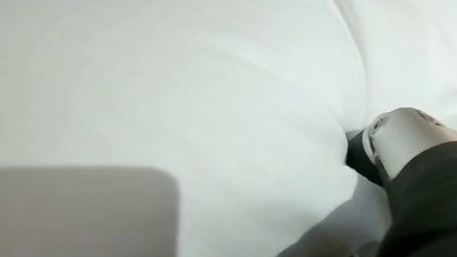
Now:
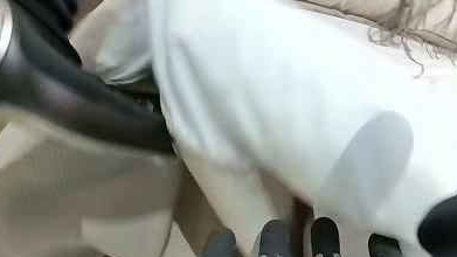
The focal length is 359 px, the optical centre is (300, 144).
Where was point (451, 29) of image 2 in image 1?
out of view
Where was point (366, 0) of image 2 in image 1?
out of view
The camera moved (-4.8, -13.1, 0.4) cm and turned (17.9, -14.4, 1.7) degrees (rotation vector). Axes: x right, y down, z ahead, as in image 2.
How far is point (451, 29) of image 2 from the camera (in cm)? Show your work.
In image 1: out of view, so can't triangulate
Depth by eye ≈ 107.7 cm
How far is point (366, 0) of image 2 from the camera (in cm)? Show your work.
In image 1: out of view, so can't triangulate
Depth by eye ≈ 94.8 cm
